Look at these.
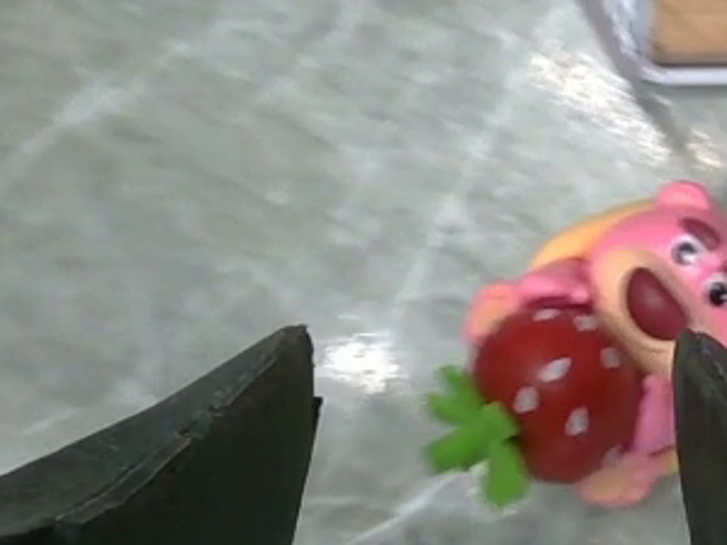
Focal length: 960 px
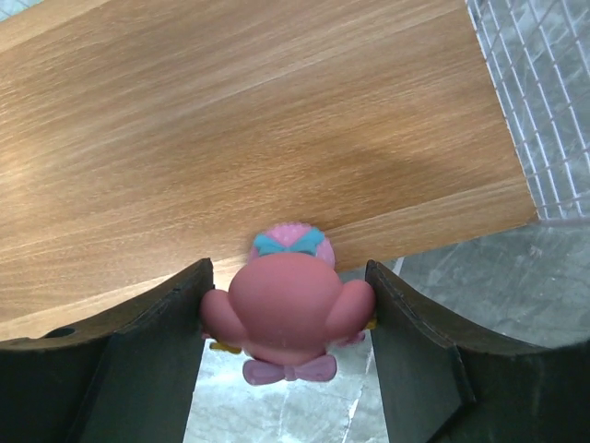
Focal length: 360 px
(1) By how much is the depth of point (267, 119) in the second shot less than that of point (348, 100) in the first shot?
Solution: 6.2 centimeters
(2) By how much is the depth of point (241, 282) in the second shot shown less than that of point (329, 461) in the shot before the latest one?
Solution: 11.0 centimeters
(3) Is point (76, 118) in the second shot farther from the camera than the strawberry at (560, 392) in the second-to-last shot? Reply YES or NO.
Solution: YES
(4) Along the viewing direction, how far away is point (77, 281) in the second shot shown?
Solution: 19.2 centimeters
